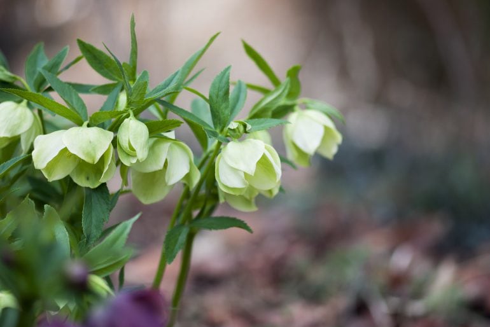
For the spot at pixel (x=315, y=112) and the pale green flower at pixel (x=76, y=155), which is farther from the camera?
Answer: spot at pixel (x=315, y=112)
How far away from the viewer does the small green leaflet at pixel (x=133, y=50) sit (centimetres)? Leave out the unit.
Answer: 59.4
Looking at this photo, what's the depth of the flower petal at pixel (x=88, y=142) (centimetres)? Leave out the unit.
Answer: 53.4
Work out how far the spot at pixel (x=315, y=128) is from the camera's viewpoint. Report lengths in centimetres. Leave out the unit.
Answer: 64.0
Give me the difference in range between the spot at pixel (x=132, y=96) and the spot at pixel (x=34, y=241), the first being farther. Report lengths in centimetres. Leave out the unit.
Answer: 14.0
